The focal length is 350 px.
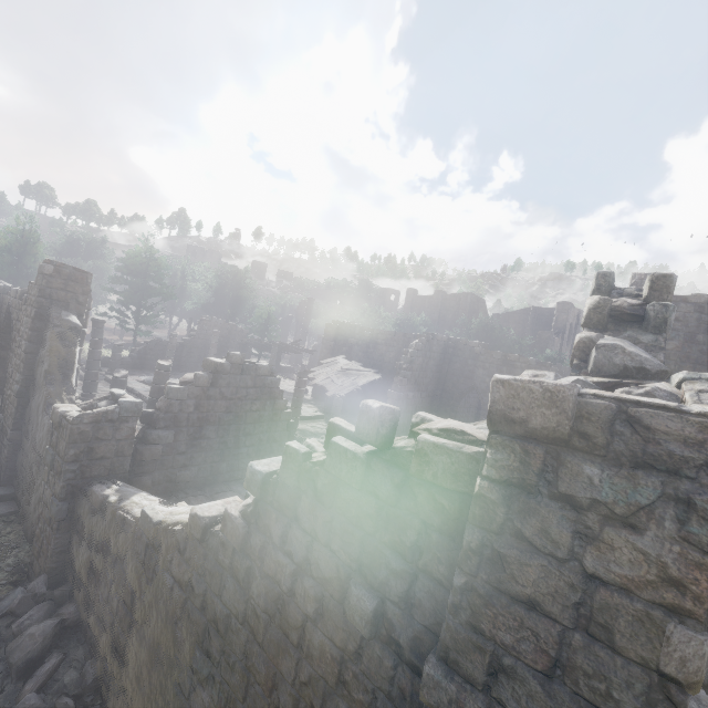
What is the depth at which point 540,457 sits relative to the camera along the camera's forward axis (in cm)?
236

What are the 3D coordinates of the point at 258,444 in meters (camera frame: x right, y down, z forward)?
(-3.38, 3.18, 12.49)

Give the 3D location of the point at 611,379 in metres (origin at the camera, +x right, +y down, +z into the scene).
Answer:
(2.19, 0.22, 3.01)

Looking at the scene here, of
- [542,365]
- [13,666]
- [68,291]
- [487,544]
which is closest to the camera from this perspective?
[487,544]

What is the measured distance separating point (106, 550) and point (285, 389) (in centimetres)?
2417

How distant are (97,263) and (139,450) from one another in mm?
54981

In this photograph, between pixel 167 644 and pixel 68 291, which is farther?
pixel 68 291

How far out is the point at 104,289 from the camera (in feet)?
110

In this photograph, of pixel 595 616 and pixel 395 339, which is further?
pixel 395 339

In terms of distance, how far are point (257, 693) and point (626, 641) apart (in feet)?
14.1

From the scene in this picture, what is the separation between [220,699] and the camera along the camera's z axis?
183 inches

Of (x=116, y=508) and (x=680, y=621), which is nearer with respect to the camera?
(x=680, y=621)

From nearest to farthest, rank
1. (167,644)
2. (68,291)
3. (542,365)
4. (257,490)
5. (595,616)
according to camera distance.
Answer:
(595,616)
(257,490)
(167,644)
(68,291)
(542,365)

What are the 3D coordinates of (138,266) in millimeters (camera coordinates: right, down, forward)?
(-20761, -8486, 34156)

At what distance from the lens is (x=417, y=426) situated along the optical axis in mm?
3789

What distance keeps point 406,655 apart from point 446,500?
1455mm

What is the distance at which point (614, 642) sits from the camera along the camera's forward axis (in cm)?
205

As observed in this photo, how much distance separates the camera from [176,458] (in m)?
10.2

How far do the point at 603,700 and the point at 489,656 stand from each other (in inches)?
25.6

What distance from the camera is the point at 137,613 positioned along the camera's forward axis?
6.01 metres

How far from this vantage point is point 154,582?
19.3 ft

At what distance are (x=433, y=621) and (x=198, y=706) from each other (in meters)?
4.28

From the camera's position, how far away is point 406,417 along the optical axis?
21.1 metres
